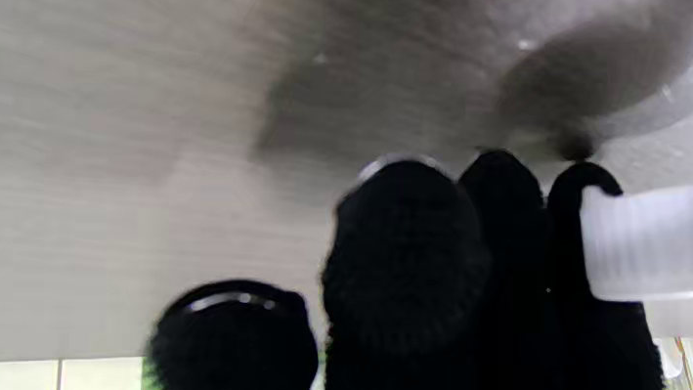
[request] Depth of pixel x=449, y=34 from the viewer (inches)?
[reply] 2.7 in or so.
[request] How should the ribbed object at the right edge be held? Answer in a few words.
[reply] Gently, by its ribbed side
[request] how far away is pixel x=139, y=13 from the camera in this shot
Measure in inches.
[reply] Estimated at 2.6 in.
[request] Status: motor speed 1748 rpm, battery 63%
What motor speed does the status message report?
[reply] The reported motor speed is 1748 rpm.
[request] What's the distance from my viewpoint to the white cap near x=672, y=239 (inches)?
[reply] It's roughly 3.0 in from the lens.
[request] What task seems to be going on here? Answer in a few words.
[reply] Gripping or handling a small object
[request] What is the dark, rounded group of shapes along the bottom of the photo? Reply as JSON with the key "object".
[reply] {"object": "black fingers, likely the gripper's"}
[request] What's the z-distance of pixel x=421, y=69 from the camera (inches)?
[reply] It's about 3.0 in away.
